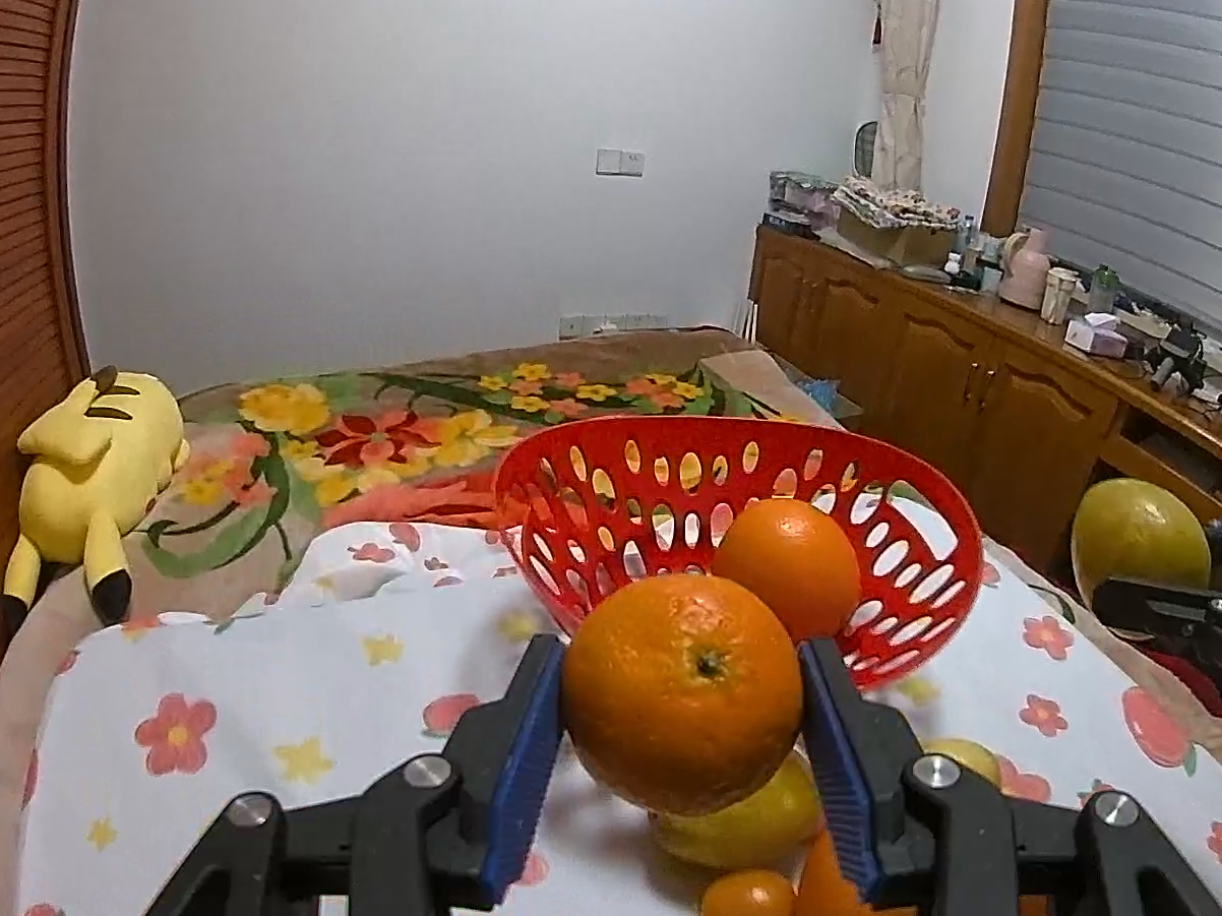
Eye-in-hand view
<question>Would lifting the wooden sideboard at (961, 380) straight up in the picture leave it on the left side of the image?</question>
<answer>no</answer>
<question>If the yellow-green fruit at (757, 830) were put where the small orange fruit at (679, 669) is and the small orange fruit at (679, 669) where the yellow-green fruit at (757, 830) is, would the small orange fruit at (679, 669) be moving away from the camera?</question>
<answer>yes</answer>
